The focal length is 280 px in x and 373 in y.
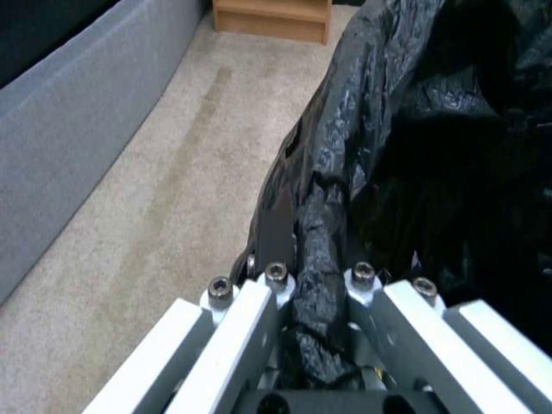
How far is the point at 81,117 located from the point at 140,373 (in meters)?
0.58

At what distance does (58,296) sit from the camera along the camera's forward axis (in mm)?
439

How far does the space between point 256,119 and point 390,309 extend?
0.67 metres

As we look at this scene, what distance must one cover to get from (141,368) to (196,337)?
1.6cm

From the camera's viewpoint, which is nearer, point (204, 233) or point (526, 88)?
point (526, 88)

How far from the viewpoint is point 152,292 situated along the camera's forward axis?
450 millimetres

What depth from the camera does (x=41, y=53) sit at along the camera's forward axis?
0.46 m

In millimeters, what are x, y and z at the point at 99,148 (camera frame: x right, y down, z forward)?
(-354, -89, 564)

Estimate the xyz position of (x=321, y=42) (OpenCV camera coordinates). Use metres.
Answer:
(0.157, -0.425, 0.966)

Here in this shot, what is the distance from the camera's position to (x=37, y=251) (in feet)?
1.52

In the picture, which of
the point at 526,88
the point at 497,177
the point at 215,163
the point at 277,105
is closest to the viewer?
the point at 526,88

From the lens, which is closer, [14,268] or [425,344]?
[425,344]

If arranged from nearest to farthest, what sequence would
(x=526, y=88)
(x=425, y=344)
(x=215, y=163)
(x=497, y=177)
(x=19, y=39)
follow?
(x=425, y=344), (x=526, y=88), (x=497, y=177), (x=19, y=39), (x=215, y=163)

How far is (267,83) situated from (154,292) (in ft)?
1.80

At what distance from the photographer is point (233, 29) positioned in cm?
99.0

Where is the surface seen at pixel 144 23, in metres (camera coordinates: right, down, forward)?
(-0.311, -0.324, 0.660)

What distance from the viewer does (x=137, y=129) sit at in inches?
26.49

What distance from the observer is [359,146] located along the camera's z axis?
0.409 feet

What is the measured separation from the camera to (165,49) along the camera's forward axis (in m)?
0.76

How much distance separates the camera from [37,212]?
456mm

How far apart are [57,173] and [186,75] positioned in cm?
43.4

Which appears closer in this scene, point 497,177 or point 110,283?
point 497,177
